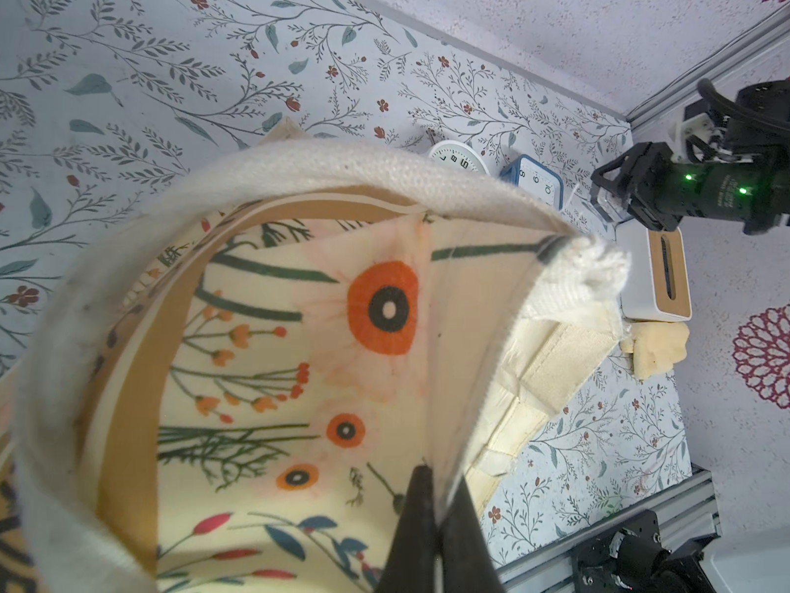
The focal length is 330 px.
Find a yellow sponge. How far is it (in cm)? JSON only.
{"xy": [656, 344], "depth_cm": 60.3}
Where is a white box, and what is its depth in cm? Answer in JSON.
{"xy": [656, 277], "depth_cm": 59.6}
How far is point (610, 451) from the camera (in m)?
0.528
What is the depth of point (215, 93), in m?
0.338
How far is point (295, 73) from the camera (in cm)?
38.1
